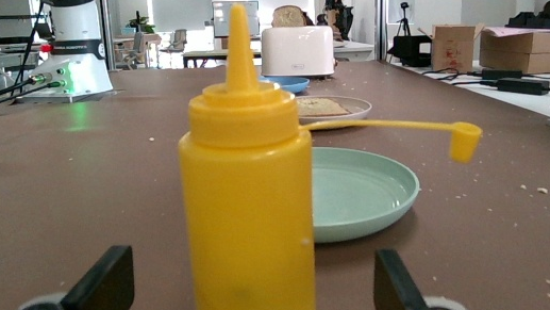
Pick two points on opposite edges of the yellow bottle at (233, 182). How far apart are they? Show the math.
True span ~ 4.5 cm
Edges: (182, 184), (310, 181)
Span in pixels = sqrt((310 - 182)**2 + (184 - 181)**2) = 128 px
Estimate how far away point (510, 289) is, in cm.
26.6
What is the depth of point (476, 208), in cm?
38.4
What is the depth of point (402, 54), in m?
1.646
